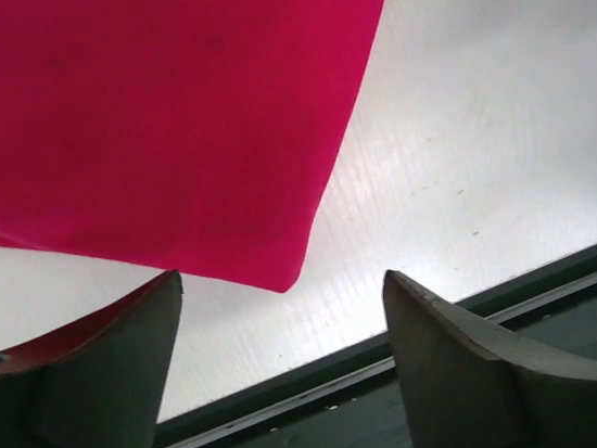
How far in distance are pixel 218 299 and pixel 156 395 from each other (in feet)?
0.352

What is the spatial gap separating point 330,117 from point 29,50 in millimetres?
127

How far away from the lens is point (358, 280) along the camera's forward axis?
239mm

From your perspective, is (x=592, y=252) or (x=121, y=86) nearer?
(x=121, y=86)

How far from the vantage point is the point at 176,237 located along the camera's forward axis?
205 millimetres

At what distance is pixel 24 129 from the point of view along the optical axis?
0.175 meters

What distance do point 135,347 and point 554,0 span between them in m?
0.231

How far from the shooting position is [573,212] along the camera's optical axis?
0.824 ft

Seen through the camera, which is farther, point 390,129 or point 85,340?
point 390,129

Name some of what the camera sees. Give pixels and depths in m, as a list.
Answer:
- shirt (153, 105): 0.181 m
- dark rail (392, 398): 0.274 m

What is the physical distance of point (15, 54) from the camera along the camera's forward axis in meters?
0.164

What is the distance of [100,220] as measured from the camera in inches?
7.65

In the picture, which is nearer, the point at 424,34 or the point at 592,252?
the point at 424,34

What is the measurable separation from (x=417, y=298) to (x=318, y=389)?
17.2 cm

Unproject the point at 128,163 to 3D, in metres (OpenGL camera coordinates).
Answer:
(-0.077, 0.027, -0.188)

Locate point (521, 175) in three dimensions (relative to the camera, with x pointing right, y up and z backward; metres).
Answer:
(0.121, 0.026, -0.235)

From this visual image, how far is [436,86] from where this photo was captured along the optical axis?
0.678ft

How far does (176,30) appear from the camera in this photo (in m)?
0.171
